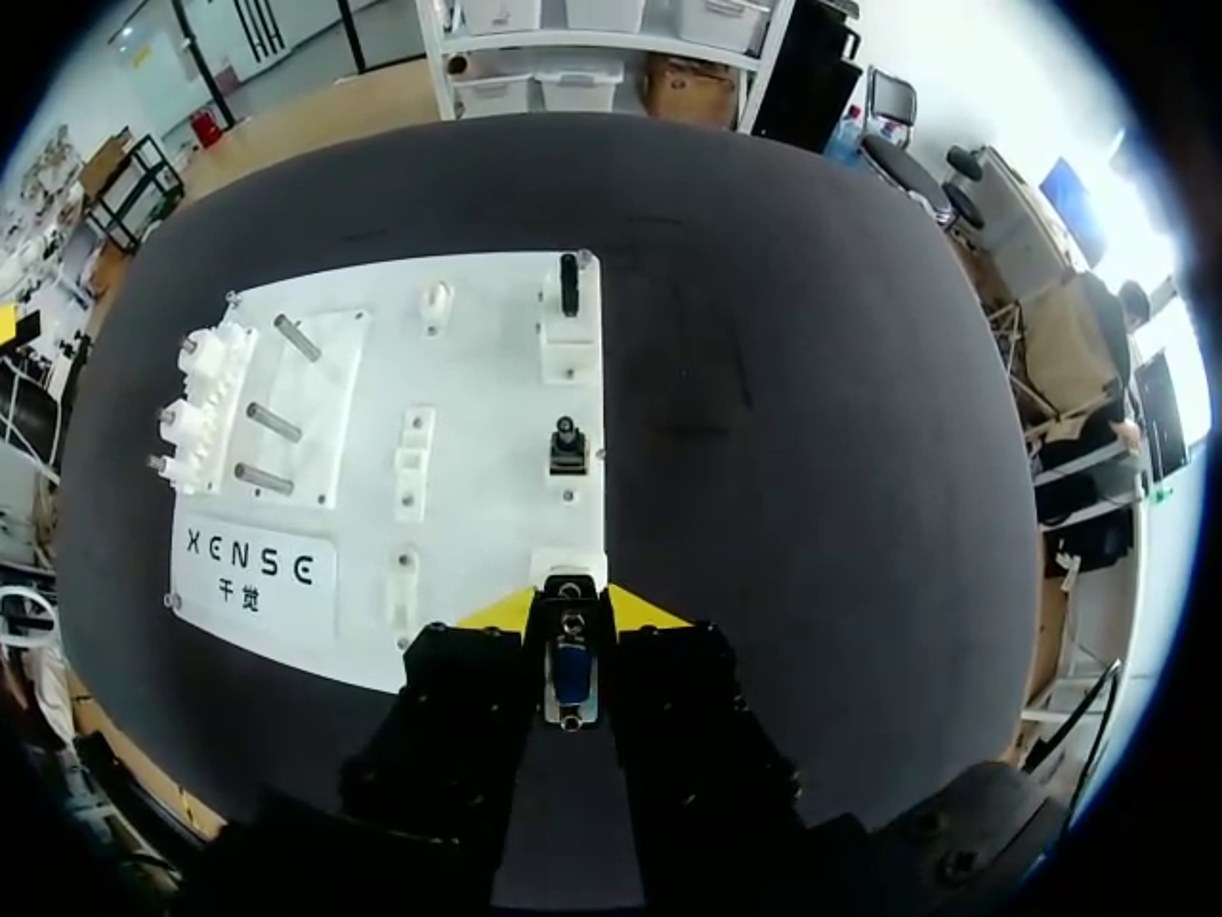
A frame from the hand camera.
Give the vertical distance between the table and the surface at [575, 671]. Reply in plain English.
Relative to the table, the height of the surface at [575, 671] is 3.6 inches.
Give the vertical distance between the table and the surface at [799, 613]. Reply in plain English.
Relative to the table, the height of the surface at [799, 613] is 0.0 inches.
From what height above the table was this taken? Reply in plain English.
The lens's height over the table is 7.7 inches.
